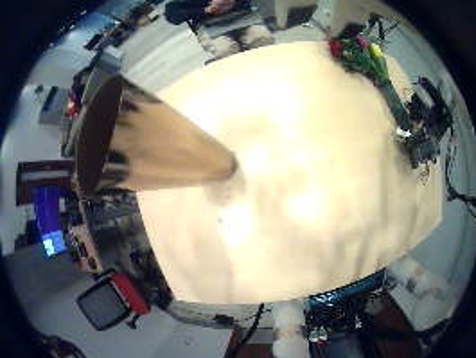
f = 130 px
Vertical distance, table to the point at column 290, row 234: 0.0 centimeters
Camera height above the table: 32.0 centimeters
